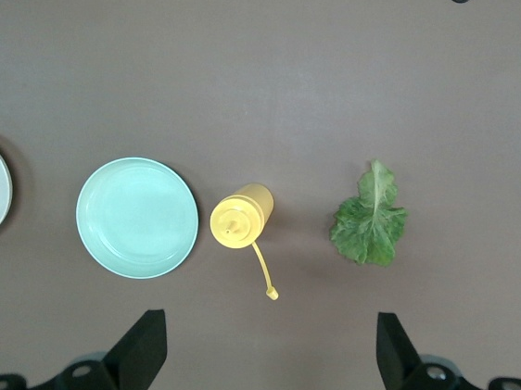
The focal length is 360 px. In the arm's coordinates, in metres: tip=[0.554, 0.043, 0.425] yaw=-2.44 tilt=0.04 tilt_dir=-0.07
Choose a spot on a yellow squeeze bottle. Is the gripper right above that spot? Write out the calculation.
Yellow squeeze bottle: at (239, 217)
Where the gripper would land: (296, 203)
Gap right in the picture: about -0.062 m
Gap up in the picture: about 0.007 m (measured in the arm's xy plane; from this camera angle, the point appears below the landing spot)
Picture right, in the arm's axes = (cos(yaw), sin(yaw)) = (cos(-2.44), sin(-2.44)) = (-0.764, -0.645)
Picture up, in the arm's axes = (-sin(yaw), cos(yaw)) = (0.645, -0.764)
Move = gap right * picture right + gap up * picture up = -0.062 * (-0.764, -0.645) + 0.007 * (0.645, -0.764) = (0.052, 0.035) m
Goal = tip + move = (0.554, 0.043) + (0.052, 0.035) = (0.606, 0.078) m
Length of the move = sqrt(0.052^2 + 0.035^2) = 0.063 m
Lined up (within 0.02 m)? 0.063 >= 0.02, so no
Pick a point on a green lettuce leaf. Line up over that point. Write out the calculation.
Green lettuce leaf: at (365, 232)
Where the gripper would land: (296, 203)
Gap right in the picture: about 0.110 m
Gap up in the picture: about -0.047 m
Picture right, in the arm's axes = (cos(yaw), sin(yaw)) = (cos(-2.44), sin(-2.44)) = (-0.764, -0.645)
Picture up, in the arm's axes = (-sin(yaw), cos(yaw)) = (0.645, -0.764)
Move = gap right * picture right + gap up * picture up = 0.110 * (-0.764, -0.645) + (-0.047) * (0.645, -0.764) = (-0.114, -0.035) m
Goal = tip + move = (0.554, 0.043) + (-0.114, -0.035) = (0.440, 0.008) m
Length of the move = sqrt((-0.114)^2 + (-0.035)^2) = 0.119 m
Already lined up (within 0.02 m)? 0.119 >= 0.02, so no
